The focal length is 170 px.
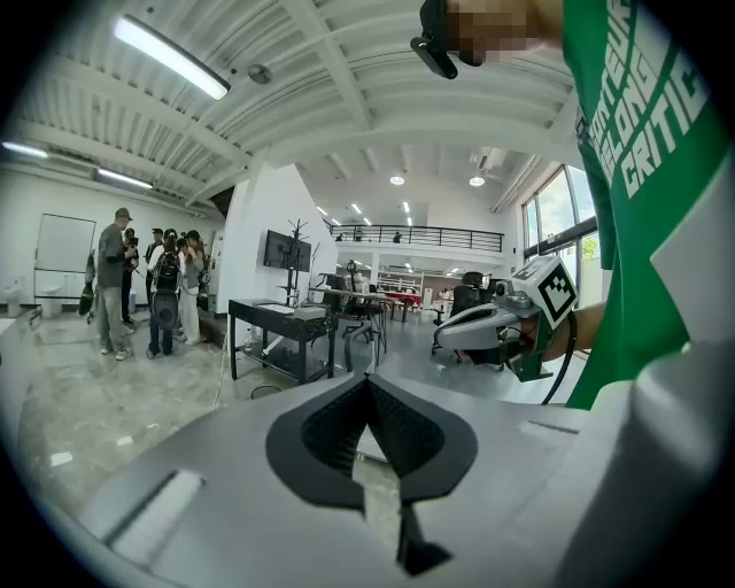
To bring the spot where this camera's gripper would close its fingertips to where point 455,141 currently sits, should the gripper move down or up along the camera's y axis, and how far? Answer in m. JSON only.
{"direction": "up", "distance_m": 1.490}

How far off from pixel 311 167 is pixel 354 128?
662.3cm

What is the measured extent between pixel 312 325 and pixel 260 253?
2.461m

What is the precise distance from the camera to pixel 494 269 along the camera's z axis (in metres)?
6.303

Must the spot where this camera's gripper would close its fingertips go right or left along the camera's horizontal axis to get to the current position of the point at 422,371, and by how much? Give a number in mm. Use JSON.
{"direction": "right", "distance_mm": 616}

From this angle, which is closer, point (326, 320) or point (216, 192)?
point (326, 320)

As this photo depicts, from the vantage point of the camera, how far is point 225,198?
112.34 inches

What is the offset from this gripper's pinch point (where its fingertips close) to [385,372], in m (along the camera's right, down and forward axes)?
(0.197, 0.812, 1.556)

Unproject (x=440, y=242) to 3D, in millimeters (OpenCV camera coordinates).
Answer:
(3051, -1859, 6586)

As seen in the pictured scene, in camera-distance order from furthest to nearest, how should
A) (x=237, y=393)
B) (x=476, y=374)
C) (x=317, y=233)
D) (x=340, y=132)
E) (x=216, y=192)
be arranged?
(x=317, y=233)
(x=216, y=192)
(x=476, y=374)
(x=340, y=132)
(x=237, y=393)

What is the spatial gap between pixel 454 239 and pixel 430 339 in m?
5.085

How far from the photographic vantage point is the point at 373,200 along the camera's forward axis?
6.807 meters

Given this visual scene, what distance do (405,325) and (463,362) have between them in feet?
7.123

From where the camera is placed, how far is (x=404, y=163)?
18.803 ft

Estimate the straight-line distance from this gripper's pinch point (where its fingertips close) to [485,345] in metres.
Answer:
0.172

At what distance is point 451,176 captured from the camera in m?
5.715

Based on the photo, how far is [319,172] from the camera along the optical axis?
22.417 feet

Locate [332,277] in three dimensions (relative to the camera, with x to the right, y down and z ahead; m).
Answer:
(-0.842, -0.289, 4.382)

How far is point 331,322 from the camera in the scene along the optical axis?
1459 mm

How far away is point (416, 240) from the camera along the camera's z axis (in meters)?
6.930

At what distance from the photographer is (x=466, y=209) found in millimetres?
6283

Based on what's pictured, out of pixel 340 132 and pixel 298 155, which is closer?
pixel 340 132

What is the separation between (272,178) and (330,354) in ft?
8.063

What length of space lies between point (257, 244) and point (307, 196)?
2.576 meters

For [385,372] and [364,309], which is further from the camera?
[364,309]

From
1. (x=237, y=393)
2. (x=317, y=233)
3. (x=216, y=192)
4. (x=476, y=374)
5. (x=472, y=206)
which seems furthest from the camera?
(x=472, y=206)

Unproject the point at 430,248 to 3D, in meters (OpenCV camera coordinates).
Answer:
(2.622, -1.620, 6.669)
